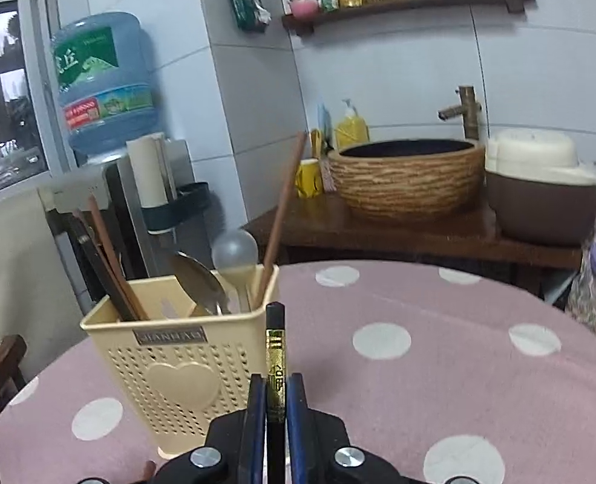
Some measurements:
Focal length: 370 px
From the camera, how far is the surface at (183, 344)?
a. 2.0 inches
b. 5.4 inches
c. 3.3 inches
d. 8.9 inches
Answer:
d
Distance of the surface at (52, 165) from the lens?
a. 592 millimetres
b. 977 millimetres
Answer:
b
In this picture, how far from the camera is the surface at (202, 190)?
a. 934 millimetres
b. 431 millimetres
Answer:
a
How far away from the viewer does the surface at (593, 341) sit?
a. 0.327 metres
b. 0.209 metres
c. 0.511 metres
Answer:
a
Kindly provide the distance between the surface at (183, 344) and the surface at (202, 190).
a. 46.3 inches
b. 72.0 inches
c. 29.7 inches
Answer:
c
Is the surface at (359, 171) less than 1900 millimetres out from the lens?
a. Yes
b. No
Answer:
a
